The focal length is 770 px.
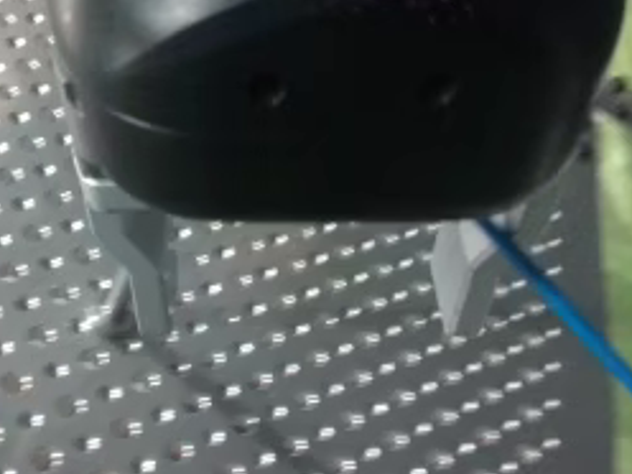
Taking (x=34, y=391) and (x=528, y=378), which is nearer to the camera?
(x=34, y=391)

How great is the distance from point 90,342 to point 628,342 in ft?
0.88

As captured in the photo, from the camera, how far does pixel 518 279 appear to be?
39.0cm

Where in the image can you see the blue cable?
(623, 365)

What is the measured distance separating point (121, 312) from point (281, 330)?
69mm

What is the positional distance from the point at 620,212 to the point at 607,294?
67 mm

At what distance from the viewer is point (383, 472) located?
0.959 ft

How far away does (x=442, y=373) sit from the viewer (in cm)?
33.5

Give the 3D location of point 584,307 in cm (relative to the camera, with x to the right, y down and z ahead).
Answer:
(13.3, 3.5, 39.9)

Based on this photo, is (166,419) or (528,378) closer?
(166,419)

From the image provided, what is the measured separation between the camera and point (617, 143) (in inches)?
19.47

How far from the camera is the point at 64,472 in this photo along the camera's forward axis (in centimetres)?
24.0

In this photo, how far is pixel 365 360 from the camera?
1.049 ft

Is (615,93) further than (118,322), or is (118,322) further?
(615,93)

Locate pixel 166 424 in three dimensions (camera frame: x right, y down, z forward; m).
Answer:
(-0.052, 0.066, 0.265)

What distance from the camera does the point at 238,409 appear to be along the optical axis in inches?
11.08

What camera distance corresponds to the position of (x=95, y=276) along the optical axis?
0.29 meters

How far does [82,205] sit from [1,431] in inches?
3.91
